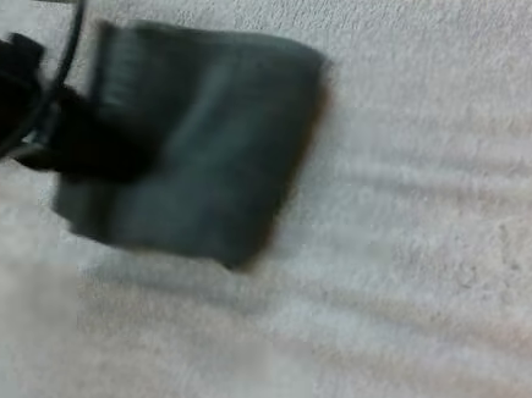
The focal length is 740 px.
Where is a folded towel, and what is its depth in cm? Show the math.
Pixel: (210, 159)
Opposite edges: (161, 250), (220, 31)
Size in the image = √((220 − 161)² + (250 − 31)²) = 227 px
Real size ≈ 15.4 cm
Depth = focal length × real size ÷ size in the image = 740 × 15.4 ÷ 227 = 50.2 cm
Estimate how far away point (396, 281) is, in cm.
41.4
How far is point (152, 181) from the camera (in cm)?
49.0
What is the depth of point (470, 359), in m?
0.386
